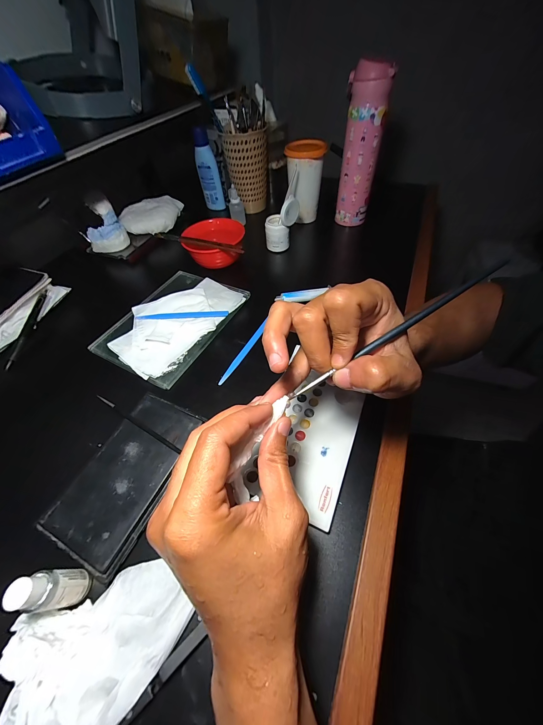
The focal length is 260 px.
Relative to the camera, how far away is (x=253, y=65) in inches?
29.65

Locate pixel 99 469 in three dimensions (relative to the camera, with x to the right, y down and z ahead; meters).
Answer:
(-0.170, 0.106, 0.258)

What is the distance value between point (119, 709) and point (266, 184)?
0.742 m

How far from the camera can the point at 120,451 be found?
0.876ft

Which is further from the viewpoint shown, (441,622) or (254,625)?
(441,622)

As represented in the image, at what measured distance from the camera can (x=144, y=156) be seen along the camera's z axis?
59.1 cm

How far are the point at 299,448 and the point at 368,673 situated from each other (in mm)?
155

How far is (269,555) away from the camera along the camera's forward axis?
0.133 metres

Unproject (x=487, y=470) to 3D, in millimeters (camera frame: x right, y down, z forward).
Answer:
(368, 183, 443)

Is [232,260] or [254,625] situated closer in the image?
[254,625]

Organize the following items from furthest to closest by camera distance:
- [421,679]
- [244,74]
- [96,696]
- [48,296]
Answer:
[244,74] > [48,296] > [421,679] > [96,696]

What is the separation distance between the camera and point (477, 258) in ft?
2.926

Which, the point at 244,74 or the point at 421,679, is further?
the point at 244,74

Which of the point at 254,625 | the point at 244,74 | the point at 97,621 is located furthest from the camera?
the point at 244,74

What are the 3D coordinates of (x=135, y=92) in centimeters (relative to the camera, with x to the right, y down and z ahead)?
(-21.3, -42.2, 40.8)

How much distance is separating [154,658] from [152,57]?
864 millimetres

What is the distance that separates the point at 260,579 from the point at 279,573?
0.010 metres

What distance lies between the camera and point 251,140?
0.483 meters

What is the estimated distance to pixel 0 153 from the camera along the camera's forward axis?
0.268 meters

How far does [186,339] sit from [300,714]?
33.5 cm

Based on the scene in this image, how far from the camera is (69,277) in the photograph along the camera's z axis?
467 mm

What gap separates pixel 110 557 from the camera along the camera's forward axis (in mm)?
216

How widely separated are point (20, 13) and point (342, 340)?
98.8 cm
